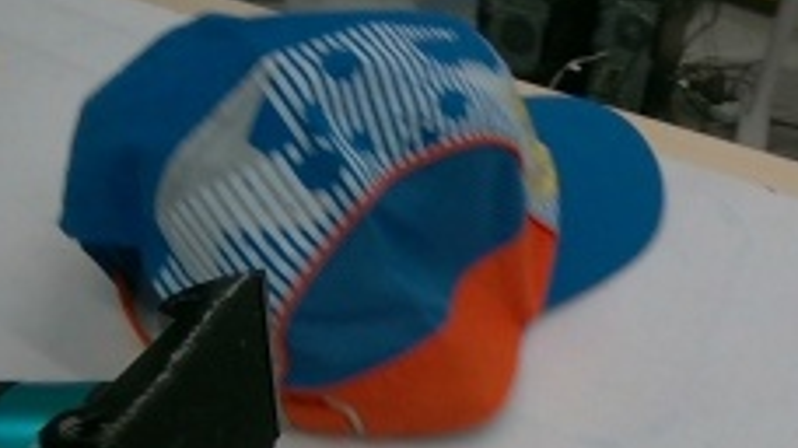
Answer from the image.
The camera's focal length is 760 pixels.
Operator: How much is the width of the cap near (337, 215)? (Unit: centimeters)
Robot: 16.6
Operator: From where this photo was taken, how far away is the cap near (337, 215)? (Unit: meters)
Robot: 0.204
